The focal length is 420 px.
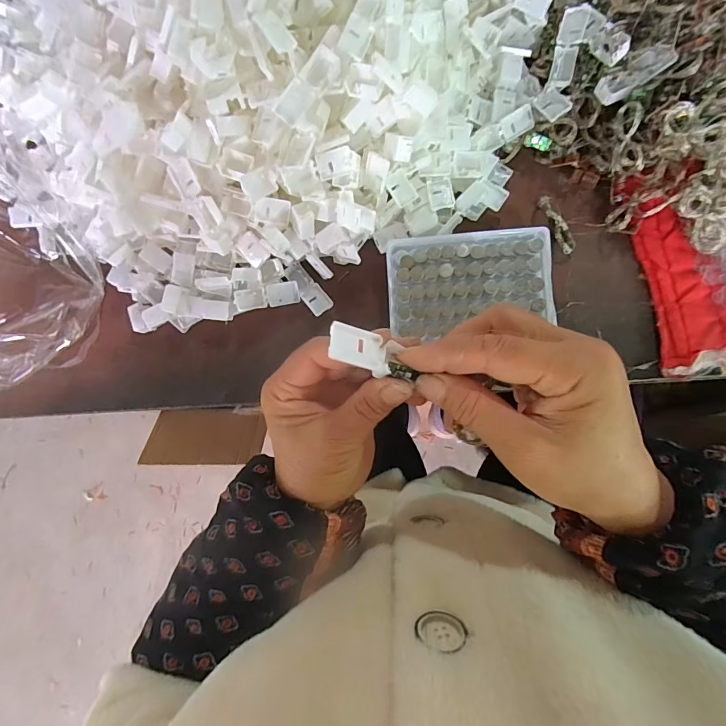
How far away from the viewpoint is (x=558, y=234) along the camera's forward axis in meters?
0.356

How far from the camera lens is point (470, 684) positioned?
0.173m

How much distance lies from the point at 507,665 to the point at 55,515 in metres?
1.392

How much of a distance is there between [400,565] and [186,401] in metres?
0.251

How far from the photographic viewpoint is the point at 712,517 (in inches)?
7.25

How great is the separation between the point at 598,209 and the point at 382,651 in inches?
14.61

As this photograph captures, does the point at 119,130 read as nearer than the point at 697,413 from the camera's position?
Yes

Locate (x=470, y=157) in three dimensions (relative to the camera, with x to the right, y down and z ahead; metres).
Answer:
(0.090, -0.171, 0.346)

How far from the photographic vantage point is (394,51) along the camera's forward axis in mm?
292

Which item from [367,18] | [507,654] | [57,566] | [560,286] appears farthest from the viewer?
[57,566]

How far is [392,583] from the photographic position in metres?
0.234

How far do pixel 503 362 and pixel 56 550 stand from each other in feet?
4.648

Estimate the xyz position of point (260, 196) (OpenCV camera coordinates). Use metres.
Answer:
(-0.080, -0.130, 0.324)

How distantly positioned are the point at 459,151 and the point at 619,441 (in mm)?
267

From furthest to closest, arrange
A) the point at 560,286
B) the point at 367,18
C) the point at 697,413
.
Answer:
the point at 697,413, the point at 560,286, the point at 367,18

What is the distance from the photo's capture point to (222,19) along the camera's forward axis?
28.0 cm

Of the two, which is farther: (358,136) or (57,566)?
(57,566)

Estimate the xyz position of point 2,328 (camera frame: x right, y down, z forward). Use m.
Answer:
(-0.350, -0.034, 0.404)

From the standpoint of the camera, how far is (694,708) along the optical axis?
6.64 inches

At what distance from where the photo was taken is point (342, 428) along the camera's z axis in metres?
0.227

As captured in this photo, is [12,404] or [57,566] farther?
[57,566]

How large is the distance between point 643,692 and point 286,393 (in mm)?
208

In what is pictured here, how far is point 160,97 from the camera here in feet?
1.026
